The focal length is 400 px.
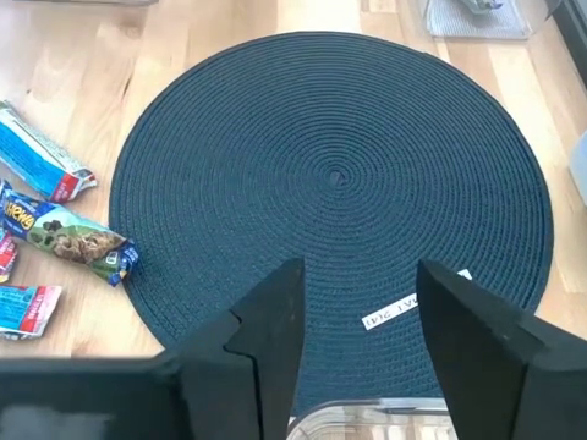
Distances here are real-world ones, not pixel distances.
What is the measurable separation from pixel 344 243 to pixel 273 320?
0.26 m

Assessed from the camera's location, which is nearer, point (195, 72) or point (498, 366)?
point (498, 366)

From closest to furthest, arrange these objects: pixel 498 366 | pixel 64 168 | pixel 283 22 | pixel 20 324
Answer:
pixel 498 366, pixel 20 324, pixel 64 168, pixel 283 22

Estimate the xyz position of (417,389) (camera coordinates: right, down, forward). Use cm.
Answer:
(8.9, 12.1, 27.5)

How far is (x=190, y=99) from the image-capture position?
0.39 meters

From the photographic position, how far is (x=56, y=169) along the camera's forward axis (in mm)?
327

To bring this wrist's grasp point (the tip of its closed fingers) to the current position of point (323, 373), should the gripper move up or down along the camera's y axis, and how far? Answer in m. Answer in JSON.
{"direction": "down", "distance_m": 0.091}

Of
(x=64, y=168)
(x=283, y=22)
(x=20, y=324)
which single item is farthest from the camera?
(x=283, y=22)

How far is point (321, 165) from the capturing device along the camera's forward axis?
357 mm

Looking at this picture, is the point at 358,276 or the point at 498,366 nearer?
the point at 498,366

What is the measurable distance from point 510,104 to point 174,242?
0.36 meters

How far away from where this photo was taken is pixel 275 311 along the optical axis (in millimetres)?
73

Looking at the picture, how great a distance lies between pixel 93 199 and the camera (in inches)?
13.42

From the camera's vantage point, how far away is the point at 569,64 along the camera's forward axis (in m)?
0.42

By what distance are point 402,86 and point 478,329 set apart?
375 millimetres

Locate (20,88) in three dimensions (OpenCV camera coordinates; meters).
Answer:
(-0.259, -0.125, 0.393)

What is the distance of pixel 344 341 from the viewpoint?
0.951 ft

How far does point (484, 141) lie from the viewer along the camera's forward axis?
0.37 metres

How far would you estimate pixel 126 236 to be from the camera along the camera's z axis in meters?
0.33

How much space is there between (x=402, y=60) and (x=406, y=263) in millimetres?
231

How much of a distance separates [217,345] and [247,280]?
25.1 cm

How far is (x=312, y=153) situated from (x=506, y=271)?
197 millimetres

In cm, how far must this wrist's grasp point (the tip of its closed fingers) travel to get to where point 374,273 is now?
21.2

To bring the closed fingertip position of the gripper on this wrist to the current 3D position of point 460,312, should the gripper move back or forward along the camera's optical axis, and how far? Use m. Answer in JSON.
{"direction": "back", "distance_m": 0.032}

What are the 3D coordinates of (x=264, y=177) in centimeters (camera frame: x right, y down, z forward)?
(-2.4, -3.7, 35.1)

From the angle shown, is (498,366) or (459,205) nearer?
(498,366)

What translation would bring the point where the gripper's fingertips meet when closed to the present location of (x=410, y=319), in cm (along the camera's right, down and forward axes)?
(7.1, 5.9, 18.9)
